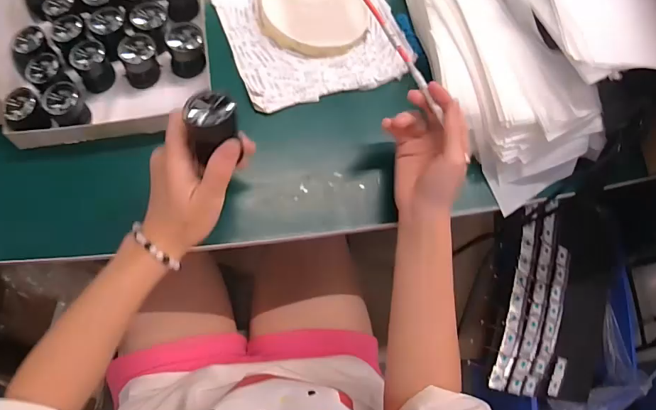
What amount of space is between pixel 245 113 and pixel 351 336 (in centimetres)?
31.2

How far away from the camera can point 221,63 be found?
1.362 feet

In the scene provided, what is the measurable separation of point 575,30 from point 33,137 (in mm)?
539

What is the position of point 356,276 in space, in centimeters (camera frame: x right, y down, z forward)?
(4.1, 9.9, 60.1)

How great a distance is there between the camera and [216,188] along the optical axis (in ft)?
0.96

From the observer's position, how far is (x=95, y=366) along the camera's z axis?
283mm

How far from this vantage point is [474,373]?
0.84m

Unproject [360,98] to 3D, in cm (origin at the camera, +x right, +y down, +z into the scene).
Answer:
(3.5, -11.0, 44.5)

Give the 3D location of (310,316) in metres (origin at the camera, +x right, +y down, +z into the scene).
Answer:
(-0.020, 0.145, 0.554)

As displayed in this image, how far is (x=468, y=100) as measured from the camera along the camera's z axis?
1.363 feet

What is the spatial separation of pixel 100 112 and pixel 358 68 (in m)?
0.27

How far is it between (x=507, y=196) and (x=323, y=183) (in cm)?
20.7

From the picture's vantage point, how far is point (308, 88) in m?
0.43

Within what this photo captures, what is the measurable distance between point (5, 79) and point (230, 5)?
25.5 centimetres

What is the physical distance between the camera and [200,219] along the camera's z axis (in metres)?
0.30

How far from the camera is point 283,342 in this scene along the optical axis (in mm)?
528

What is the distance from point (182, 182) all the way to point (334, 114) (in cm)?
19.3

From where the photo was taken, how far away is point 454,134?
350 mm
